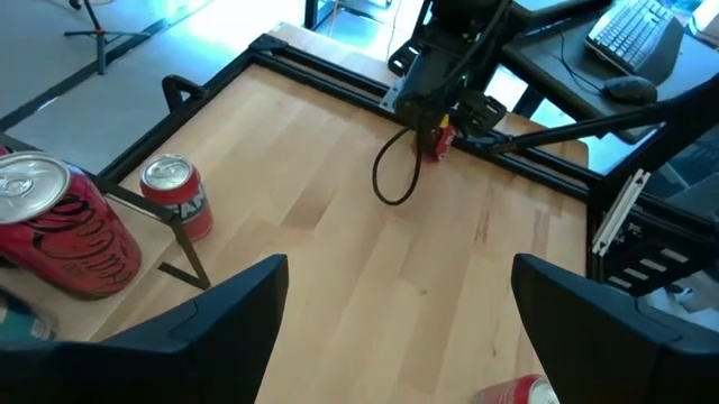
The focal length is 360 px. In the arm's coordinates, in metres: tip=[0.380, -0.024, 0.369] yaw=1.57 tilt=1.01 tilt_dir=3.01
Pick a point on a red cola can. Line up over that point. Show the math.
Red cola can: at (65, 239)
Going straight down, the gripper lands: below the image
Error right in the image ≈ -0.178 m
Error up in the image ≈ 0.071 m
Image right, in the arm's axes = (cos(yaw), sin(yaw)) = (cos(1.57), sin(1.57)) = (0.001, 1.000)
Image up, in the arm's axes = (-sin(yaw), cos(yaw)) = (-1.000, 0.001)
Move = error right * image right + error up * image up = -0.178 * (0.001, 1.000) + 0.071 * (-1.000, 0.001) = (-0.071, -0.178) m
New position = tip + move = (0.380, -0.024) + (-0.071, -0.178) = (0.309, -0.202) m
Length of the move = sqrt((-0.071)^2 + (-0.178)^2) = 0.192 m
Already lined up (within 0.02 m)? 0.192 >= 0.02, so no
